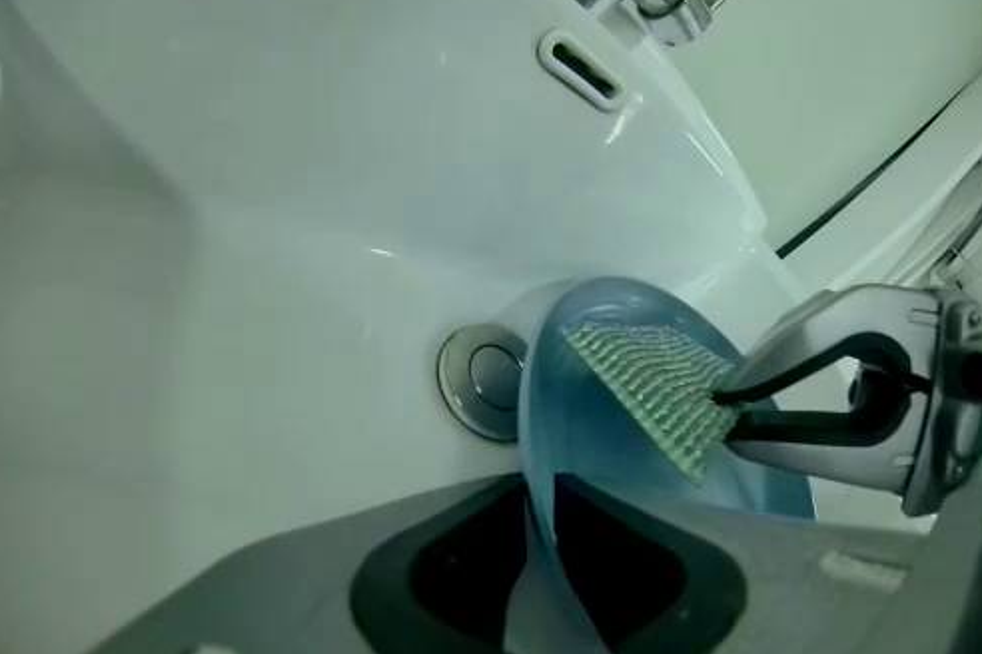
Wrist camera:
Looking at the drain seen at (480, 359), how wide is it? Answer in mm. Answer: 34 millimeters
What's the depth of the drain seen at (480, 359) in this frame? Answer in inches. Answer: 5.1 inches
